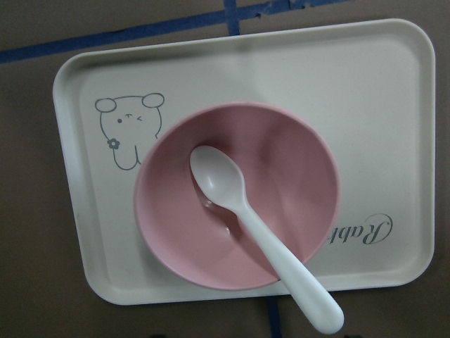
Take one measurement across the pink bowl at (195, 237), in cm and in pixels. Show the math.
Real span ≈ 13.6 cm
Edges: (151, 251), (323, 140)
Span in the image = √((323 - 151)² + (251 - 140)²) = 205 px
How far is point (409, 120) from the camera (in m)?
0.271
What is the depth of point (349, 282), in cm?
29.3
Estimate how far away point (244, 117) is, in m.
0.220
